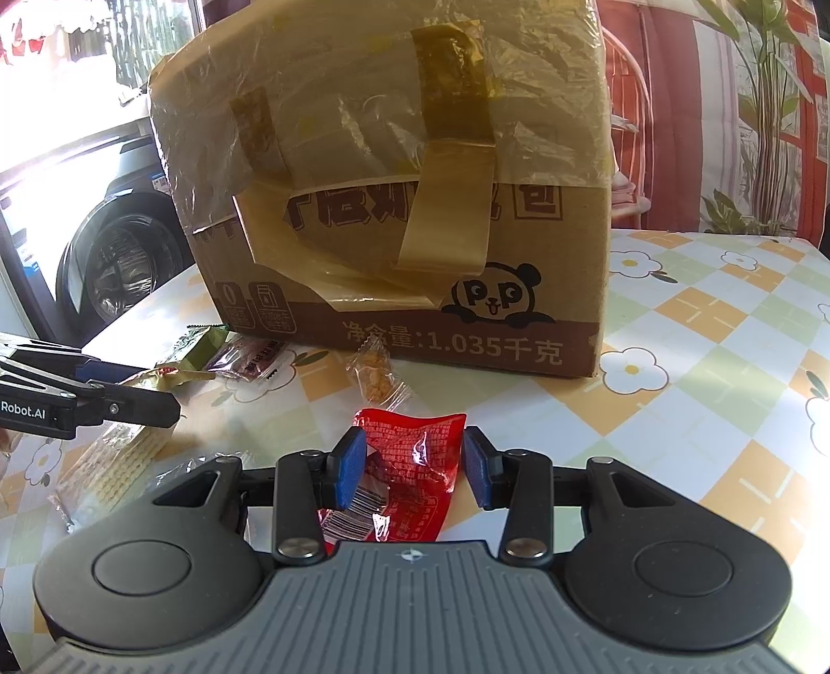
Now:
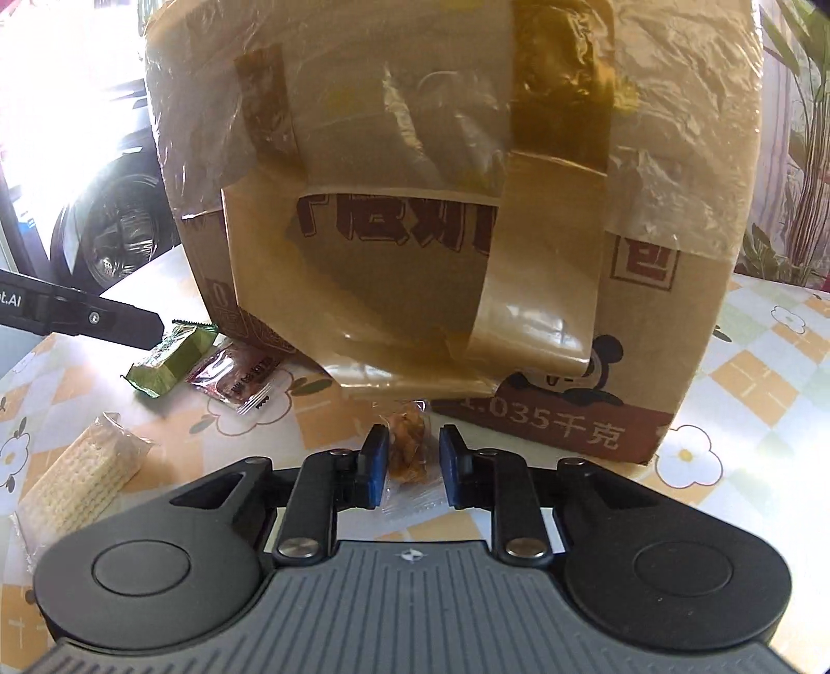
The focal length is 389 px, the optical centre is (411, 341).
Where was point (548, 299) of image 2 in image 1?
[453, 226]
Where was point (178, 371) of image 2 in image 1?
[197, 363]
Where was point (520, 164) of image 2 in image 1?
[434, 149]
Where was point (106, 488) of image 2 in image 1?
[140, 456]
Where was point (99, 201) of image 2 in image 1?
[98, 243]
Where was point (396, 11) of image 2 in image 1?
[341, 58]
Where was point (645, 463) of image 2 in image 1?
[590, 375]
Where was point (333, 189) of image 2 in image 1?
[313, 189]
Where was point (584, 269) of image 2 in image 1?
[480, 207]
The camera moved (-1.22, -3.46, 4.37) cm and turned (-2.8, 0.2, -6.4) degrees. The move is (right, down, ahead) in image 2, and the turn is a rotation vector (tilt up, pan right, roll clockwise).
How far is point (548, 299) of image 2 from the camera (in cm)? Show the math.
Same point in image 1: (453, 226)
Lens distortion: small
With the camera's turn undone = (453, 226) rotated by (2.8, -0.2, 6.4) degrees = (466, 211)
Disparity in y = 211 - 299 = -88 px
Pixels from centre = 211 - 341 = -130 px
Depth = (focal length * move down - pixels from centre * move ahead) / disparity = (389 * (-3.46) - (-130) * 4.37) / (-88) = (-1345.94 - (-568.1)) / (-88) = -777.84 / (-88) = 8.8 cm
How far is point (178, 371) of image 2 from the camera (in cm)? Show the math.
Same point in image 1: (197, 363)
Lens distortion: too large to triangulate
Depth by eye ~ 22.5 cm
